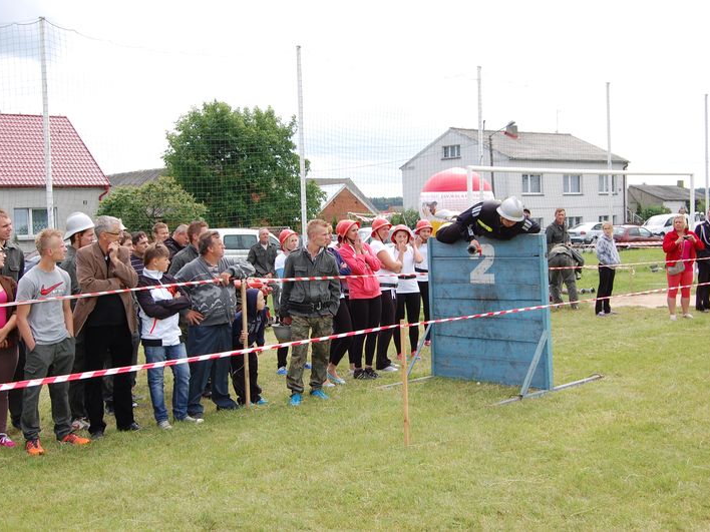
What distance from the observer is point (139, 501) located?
484 cm

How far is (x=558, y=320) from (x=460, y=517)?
28.9ft

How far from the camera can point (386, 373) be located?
352 inches

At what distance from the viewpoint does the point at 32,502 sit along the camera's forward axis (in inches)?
193

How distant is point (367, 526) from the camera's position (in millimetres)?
4351

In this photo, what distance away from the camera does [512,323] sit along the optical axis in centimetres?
769

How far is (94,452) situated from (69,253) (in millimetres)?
2111

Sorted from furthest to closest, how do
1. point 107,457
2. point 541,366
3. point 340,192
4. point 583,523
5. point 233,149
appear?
point 340,192, point 233,149, point 541,366, point 107,457, point 583,523

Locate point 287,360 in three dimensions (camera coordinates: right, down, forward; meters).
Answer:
(-0.88, 1.23, 9.83)

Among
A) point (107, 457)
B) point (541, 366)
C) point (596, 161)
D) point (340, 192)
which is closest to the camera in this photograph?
point (107, 457)

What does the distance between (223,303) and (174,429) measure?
1220mm

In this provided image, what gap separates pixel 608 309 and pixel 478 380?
6.17 metres

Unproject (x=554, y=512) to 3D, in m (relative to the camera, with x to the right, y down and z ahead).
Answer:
(1.18, 1.46, 4.47)

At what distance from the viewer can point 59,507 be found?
478 centimetres

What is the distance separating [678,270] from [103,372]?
31.7 feet

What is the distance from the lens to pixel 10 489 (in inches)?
204

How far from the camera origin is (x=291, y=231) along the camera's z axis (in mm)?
10314

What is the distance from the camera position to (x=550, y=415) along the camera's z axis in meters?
6.61

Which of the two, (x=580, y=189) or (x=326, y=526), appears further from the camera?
(x=580, y=189)

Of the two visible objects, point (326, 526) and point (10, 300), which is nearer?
point (326, 526)

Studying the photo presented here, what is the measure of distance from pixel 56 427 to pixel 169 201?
476 inches

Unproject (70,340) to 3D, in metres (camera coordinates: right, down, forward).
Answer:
(-2.36, 0.62, 6.25)

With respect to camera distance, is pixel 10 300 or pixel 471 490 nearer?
pixel 471 490
